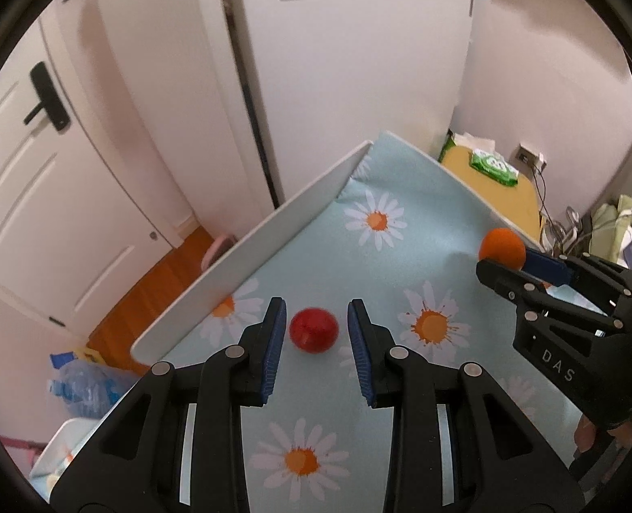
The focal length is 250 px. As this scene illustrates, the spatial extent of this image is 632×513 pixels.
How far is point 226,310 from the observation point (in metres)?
0.176

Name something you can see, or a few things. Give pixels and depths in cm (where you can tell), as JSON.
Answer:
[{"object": "blue water bottle", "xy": [84, 387]}, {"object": "daisy-print cloth", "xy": [400, 252], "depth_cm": 19.5}, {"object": "small red fruit", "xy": [313, 329]}]

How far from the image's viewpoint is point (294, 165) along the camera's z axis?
10.65 inches

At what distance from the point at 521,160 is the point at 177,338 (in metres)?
1.396

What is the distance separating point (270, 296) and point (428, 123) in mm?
682

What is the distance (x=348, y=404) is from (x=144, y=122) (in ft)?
3.003

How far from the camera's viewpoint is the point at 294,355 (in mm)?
162

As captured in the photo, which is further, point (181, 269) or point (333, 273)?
point (181, 269)

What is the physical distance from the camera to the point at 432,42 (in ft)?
1.086

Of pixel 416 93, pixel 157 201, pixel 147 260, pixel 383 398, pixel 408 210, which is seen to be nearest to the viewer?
pixel 383 398

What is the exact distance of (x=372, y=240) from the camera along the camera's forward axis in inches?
7.95

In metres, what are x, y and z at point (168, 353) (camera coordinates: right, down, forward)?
(-0.114, 0.078, 0.160)

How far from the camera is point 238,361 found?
71 millimetres

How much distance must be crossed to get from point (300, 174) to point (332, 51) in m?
0.151

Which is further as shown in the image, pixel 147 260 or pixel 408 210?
pixel 147 260

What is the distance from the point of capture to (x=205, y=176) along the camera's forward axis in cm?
39.7

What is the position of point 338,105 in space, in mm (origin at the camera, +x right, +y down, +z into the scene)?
(26, -180, 258)

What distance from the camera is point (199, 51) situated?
4.93 inches
